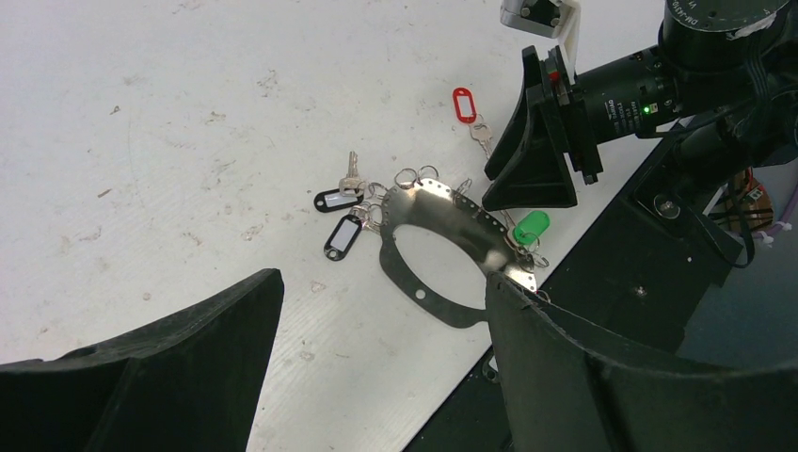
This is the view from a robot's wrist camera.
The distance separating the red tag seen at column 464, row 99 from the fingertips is 36.2 cm.
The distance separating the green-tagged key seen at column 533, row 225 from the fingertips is 29.6 cm.
